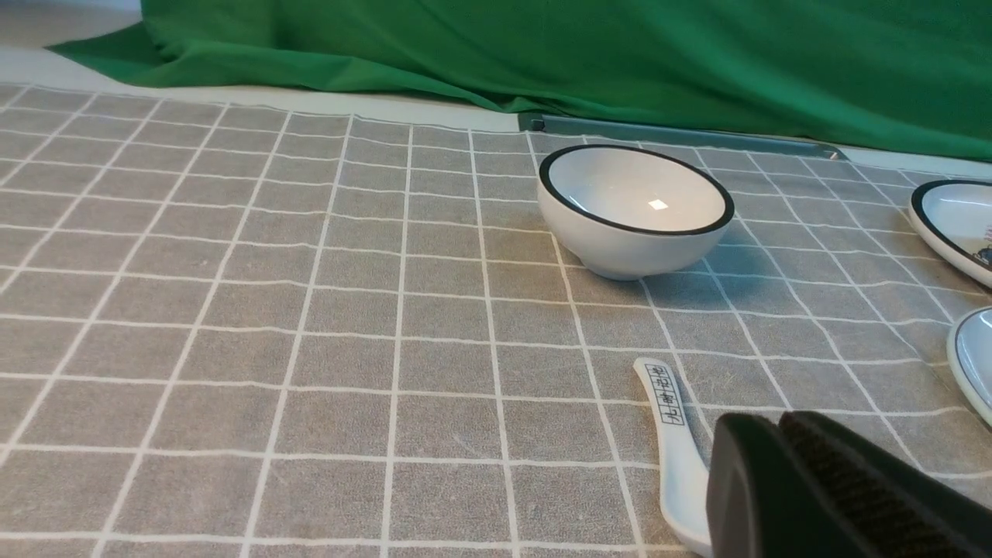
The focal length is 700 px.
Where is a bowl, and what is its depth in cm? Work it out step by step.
Location: (635, 208)
Edge pixels: (542, 212), (733, 212)
Size in pixels = 733 − 542 = 191 px
Real size ≈ 11.0 cm
Depth = focal length × real size / size in pixels = 700 × 11.0 / 191 = 40.3 cm
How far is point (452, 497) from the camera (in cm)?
27.6
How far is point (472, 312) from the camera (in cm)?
37.6
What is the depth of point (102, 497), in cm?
25.6
